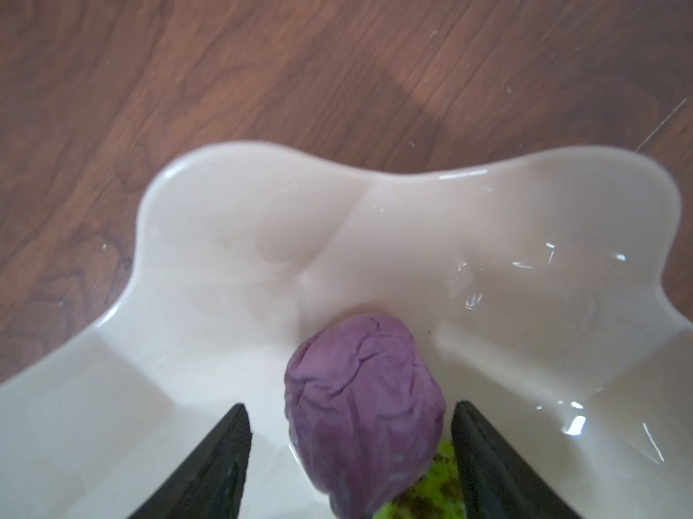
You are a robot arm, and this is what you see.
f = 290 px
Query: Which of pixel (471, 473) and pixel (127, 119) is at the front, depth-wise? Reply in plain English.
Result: Measured from the camera, the closer of pixel (471, 473) and pixel (127, 119) is pixel (471, 473).
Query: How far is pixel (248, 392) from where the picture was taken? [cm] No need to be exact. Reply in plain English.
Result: Pixel (248, 392) has a depth from the camera of 13 centimeters.
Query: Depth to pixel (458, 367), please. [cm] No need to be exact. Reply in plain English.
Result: The z-distance from the camera to pixel (458, 367) is 13 centimeters.
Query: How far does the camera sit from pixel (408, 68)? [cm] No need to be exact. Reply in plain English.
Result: Pixel (408, 68) has a depth from the camera of 12 centimeters.
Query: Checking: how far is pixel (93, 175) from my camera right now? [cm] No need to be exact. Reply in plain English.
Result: Measured from the camera, pixel (93, 175) is 13 centimeters away.
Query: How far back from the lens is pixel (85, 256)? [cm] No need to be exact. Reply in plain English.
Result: The depth of pixel (85, 256) is 13 centimeters.
